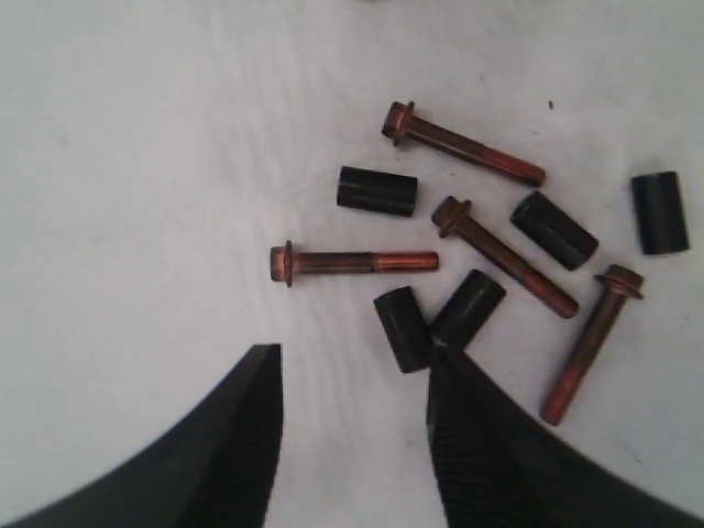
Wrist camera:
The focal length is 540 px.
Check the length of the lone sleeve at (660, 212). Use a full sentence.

End to end, the lone sleeve at (660, 212) spans about 1.4 inches.

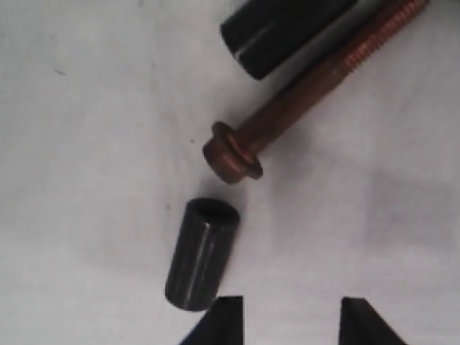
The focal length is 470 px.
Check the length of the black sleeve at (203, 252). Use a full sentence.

End to end, the black sleeve at (203, 252) spans about 1.6 inches.

